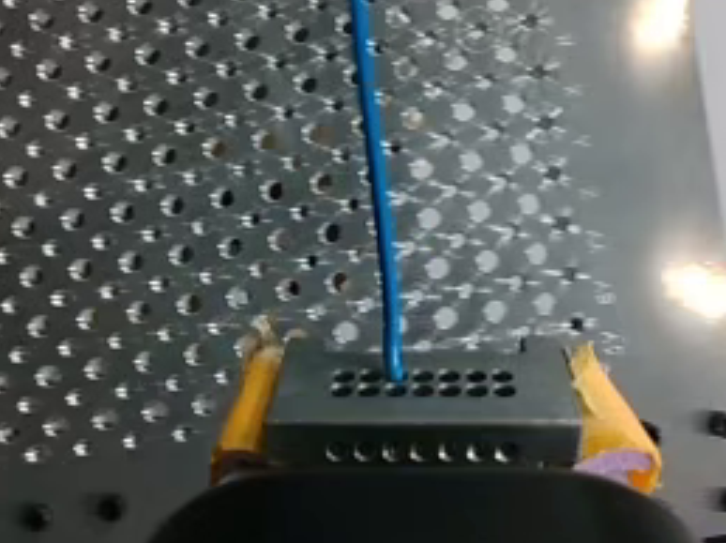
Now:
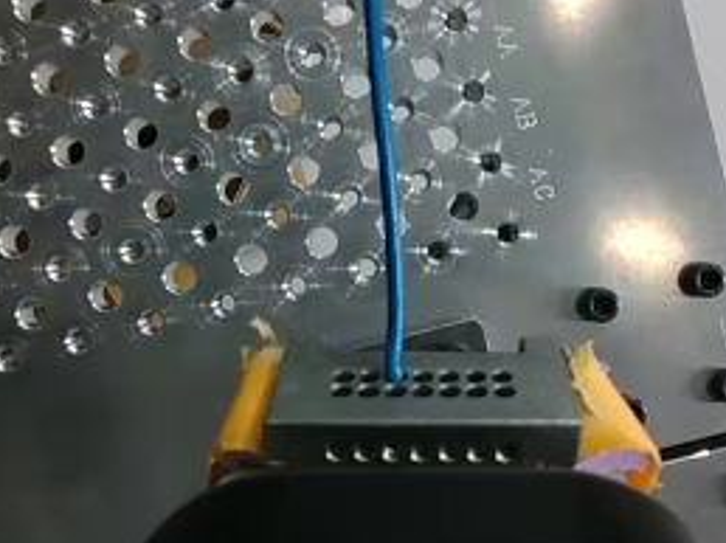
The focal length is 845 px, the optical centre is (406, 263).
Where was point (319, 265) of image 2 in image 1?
hidden
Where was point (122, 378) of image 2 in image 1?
hidden
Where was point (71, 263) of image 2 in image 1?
hidden
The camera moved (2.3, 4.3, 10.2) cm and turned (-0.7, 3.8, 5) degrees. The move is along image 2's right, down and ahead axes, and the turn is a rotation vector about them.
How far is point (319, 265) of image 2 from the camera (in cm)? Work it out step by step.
Match in image 1: hidden, so can't triangulate
Estimated depth ≈ 23.1 cm
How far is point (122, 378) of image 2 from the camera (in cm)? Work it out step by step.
Match in image 1: hidden, so can't triangulate
Estimated depth ≈ 23.0 cm
